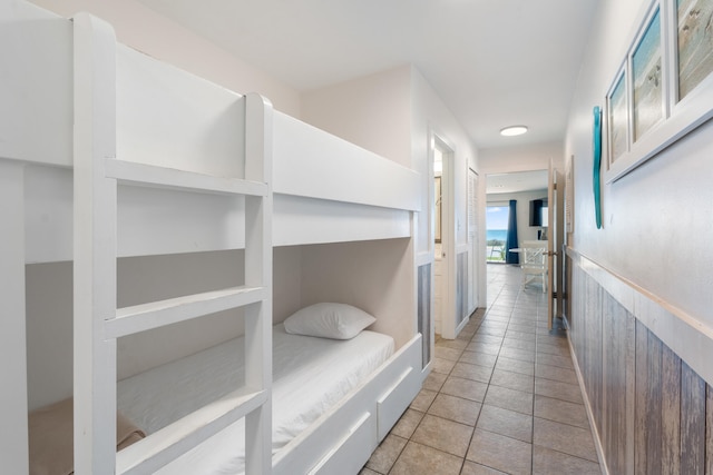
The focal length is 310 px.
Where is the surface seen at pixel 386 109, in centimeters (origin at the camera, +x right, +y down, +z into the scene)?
(22, -95, 234)

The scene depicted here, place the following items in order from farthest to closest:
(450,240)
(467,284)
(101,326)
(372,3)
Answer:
(467,284) → (450,240) → (372,3) → (101,326)

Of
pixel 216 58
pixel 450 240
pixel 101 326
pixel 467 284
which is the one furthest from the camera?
pixel 467 284

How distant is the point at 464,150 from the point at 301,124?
10.2 feet

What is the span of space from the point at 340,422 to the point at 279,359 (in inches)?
22.7

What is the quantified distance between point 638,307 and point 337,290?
1.88m

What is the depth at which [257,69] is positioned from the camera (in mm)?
2359

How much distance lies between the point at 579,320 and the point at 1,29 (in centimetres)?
312

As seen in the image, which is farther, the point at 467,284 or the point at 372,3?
the point at 467,284

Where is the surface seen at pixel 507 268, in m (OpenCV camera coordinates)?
(4.47, 0.92, 9.31)

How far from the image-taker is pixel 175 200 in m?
0.74

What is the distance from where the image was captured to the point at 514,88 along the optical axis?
2664mm

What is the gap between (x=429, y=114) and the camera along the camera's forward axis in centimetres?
261

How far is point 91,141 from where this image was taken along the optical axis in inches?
21.4

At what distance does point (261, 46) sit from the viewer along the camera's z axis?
81.8 inches

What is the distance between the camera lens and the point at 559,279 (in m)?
3.85

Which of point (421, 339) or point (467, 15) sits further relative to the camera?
point (421, 339)

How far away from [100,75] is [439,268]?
3.53 m

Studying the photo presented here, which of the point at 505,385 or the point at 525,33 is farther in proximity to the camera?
the point at 505,385

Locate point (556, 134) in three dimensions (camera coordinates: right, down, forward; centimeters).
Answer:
(246, -128, 387)

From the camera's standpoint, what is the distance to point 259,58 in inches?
87.7

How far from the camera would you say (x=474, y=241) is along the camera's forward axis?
4.39 m

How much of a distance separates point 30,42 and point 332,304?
1997 mm
